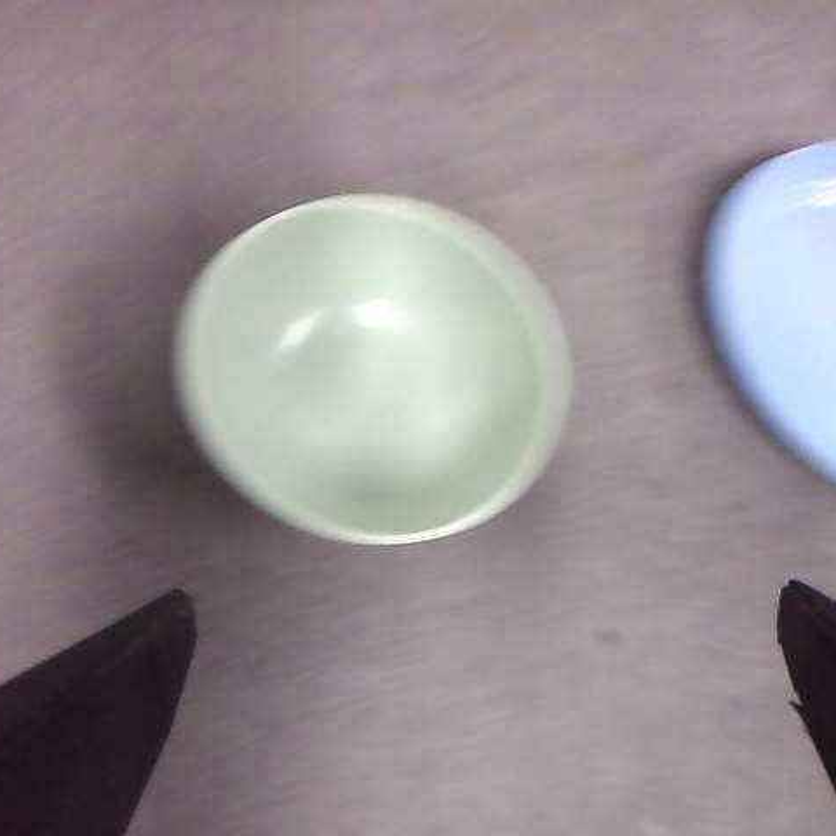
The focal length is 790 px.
Measured sideways from the fingers, the position of the green bowl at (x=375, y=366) is 5.2 centimetres left.
